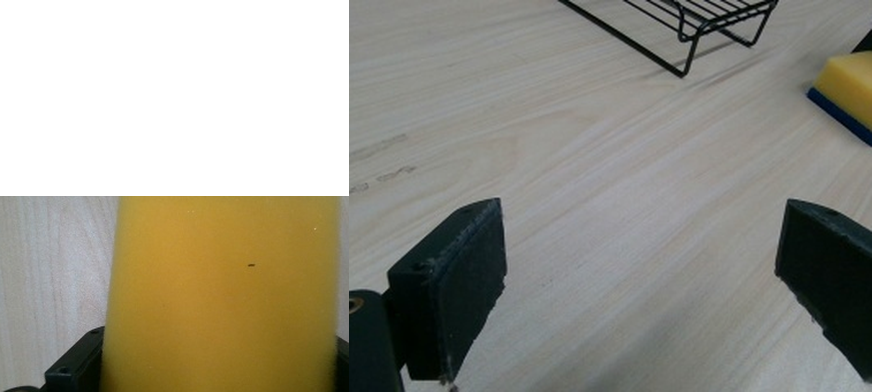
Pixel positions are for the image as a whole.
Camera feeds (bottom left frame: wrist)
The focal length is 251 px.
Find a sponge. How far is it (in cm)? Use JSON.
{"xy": [221, 325], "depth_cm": 7.1}
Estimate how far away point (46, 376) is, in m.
0.063
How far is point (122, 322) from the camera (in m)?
0.073
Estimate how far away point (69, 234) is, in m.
0.115
